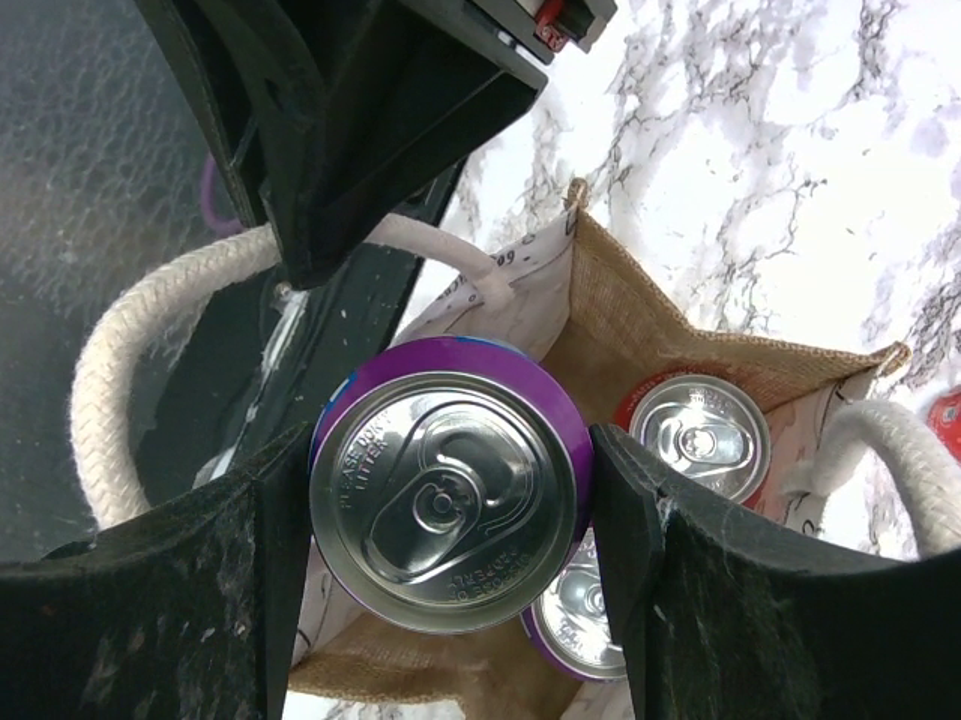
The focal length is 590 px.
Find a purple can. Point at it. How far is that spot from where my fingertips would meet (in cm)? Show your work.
Where the fingertips would meet: at (456, 435), depth: about 14.9 cm
Purple can: at (452, 456), depth: about 11.9 cm
Ahead = object depth - fingertip depth = 11.9 - 14.9 = -3.0 cm
Right of the fingertips: about 0.1 cm
Down from the fingertips: about 0.1 cm
Distance = sqrt(ahead^2 + right^2 + down^2) = sqrt((-3.0)^2 + 0.1^2 + 0.1^2) = 3.0 cm
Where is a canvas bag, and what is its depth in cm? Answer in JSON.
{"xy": [586, 311], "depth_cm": 31.7}
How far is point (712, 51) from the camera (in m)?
0.39
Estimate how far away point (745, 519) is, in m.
0.09
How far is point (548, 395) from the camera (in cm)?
12.5
